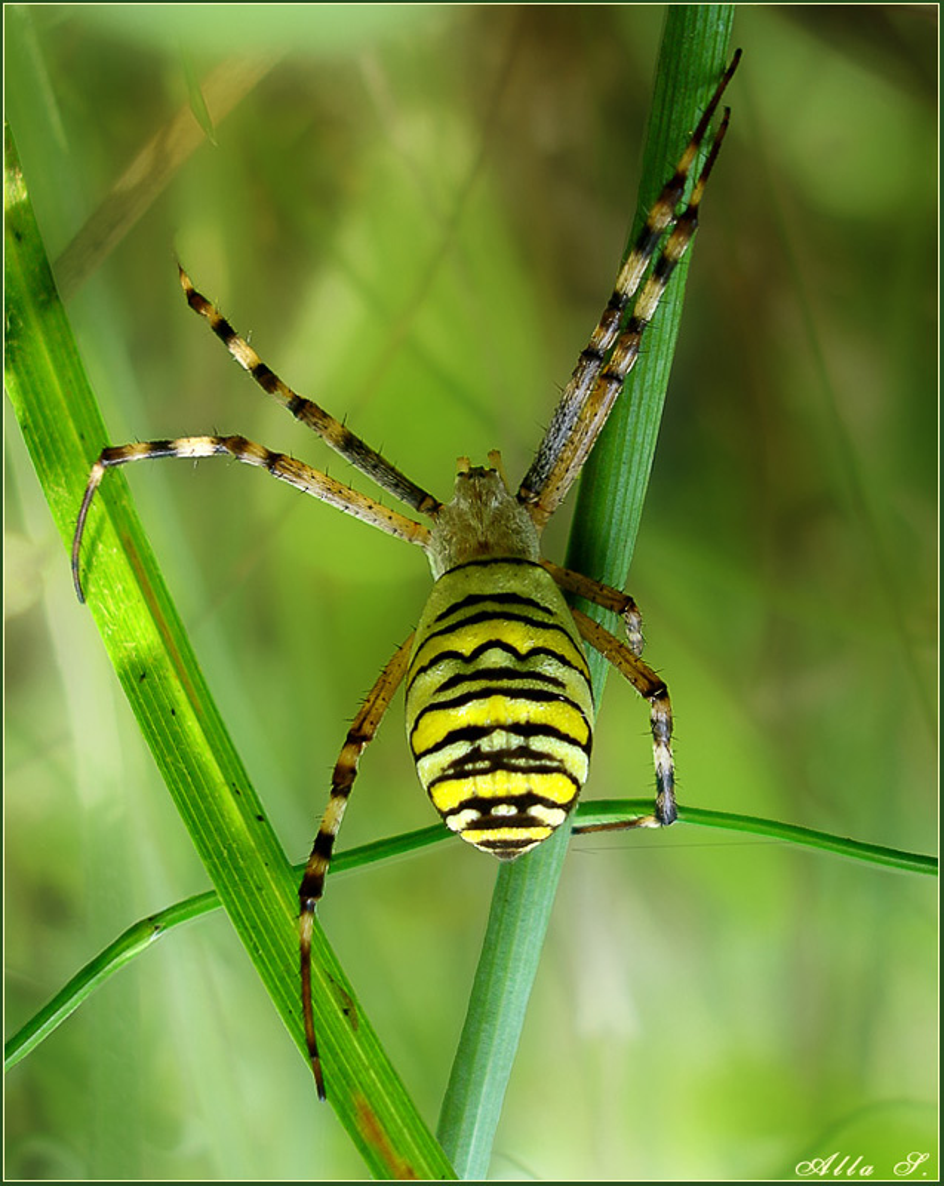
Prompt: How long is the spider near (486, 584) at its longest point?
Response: around 4.2 cm

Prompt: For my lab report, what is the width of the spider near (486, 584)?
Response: around 2.1 cm

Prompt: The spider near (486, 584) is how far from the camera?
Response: around 4.9 cm

